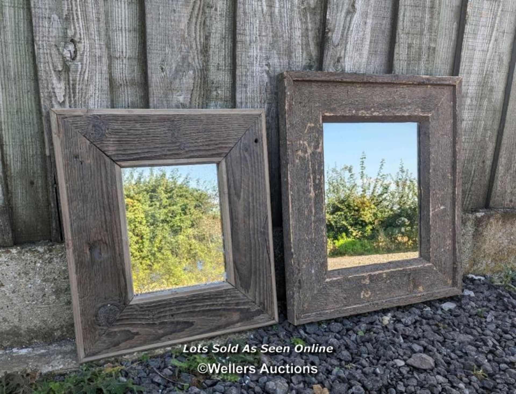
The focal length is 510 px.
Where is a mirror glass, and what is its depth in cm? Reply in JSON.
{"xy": [370, 193], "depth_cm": 93.3}
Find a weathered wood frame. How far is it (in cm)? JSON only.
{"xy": [107, 225], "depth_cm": 77.6}
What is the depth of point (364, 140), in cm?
91.9
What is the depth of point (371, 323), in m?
0.892
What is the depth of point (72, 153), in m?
0.755
